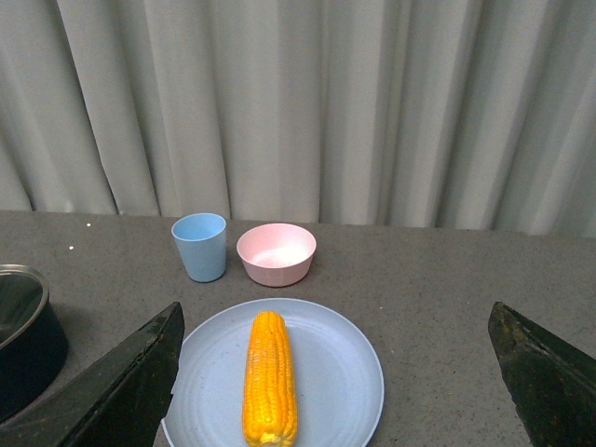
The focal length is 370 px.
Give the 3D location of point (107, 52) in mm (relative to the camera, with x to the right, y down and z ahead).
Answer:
(-295, -271, 568)

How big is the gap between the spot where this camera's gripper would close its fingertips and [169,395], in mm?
45

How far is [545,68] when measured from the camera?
1.876 ft

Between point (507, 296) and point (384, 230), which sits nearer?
point (507, 296)

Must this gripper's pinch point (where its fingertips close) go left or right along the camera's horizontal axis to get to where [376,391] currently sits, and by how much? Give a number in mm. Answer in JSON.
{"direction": "right", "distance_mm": 70}

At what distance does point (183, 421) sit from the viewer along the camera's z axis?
0.352m

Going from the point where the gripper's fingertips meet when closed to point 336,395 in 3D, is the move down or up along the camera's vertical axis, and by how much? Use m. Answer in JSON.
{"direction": "down", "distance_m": 0.152}

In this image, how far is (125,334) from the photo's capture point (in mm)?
468

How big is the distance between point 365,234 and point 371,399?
35.2 cm

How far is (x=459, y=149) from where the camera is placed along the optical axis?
657 mm

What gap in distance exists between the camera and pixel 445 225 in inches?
28.57

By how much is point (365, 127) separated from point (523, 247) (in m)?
0.342

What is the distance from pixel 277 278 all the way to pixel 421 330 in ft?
0.671

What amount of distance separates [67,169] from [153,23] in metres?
0.326

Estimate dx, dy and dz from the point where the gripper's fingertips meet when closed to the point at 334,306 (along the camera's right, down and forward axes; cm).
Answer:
(4.2, 8.6, 40.9)

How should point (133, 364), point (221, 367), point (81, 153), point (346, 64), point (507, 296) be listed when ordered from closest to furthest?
point (133, 364) < point (221, 367) < point (507, 296) < point (346, 64) < point (81, 153)

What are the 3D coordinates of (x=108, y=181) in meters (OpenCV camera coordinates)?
(-0.359, -0.089, 0.698)

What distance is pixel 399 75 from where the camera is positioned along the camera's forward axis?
59.9 cm

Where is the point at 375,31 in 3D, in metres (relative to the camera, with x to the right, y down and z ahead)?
(0.113, -0.289, 0.541)

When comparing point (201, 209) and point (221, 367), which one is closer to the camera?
point (221, 367)

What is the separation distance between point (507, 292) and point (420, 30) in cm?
41.4

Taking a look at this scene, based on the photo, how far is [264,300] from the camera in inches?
18.65

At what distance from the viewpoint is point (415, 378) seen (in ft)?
1.345

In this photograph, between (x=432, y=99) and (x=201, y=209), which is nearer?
(x=432, y=99)

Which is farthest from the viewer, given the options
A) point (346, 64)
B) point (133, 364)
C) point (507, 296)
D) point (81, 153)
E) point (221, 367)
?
point (81, 153)

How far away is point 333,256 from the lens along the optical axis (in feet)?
2.016

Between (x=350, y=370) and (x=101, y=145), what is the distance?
1.821 feet
